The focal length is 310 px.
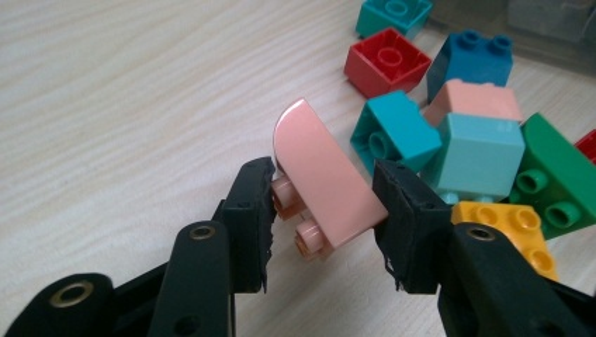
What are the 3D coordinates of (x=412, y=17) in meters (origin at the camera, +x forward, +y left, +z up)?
(0.189, -0.072, 0.094)

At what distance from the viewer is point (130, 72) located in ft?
0.567

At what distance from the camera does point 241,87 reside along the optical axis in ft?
0.565

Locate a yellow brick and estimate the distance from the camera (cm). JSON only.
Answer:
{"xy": [517, 228], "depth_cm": 11.9}

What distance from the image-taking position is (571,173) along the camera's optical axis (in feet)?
0.396

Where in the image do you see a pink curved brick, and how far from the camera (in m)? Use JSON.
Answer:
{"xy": [319, 174], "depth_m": 0.092}

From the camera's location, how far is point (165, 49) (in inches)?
7.19

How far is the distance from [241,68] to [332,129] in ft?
0.219

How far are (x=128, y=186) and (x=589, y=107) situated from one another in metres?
0.260

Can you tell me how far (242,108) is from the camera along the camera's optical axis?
16.6 centimetres

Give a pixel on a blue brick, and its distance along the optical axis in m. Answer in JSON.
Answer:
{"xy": [470, 63], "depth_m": 0.155}

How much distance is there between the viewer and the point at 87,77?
0.169 m

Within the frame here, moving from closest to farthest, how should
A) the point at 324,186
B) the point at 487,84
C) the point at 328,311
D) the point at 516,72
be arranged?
the point at 324,186, the point at 328,311, the point at 487,84, the point at 516,72

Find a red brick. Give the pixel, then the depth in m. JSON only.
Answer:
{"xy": [387, 63], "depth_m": 0.158}

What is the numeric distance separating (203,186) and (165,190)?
17 millimetres

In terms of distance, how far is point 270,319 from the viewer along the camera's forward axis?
119mm

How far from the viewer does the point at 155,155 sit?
5.88 inches

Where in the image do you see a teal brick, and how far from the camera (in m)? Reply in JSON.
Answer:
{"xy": [394, 132], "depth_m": 0.125}

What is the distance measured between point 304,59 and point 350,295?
0.135 metres

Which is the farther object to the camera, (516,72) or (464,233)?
(516,72)

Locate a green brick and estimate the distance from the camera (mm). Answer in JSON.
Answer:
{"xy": [551, 174], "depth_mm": 121}

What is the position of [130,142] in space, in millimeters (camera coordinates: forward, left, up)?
(152, 84, 13)
